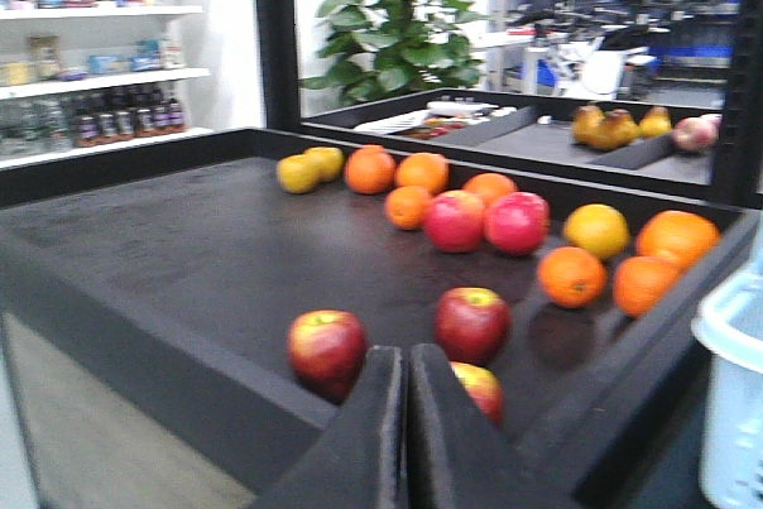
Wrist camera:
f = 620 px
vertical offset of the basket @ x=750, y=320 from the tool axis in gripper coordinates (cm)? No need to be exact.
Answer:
16 cm down
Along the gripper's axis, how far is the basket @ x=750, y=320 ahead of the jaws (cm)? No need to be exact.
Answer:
31 cm
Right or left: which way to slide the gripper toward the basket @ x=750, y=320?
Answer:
right
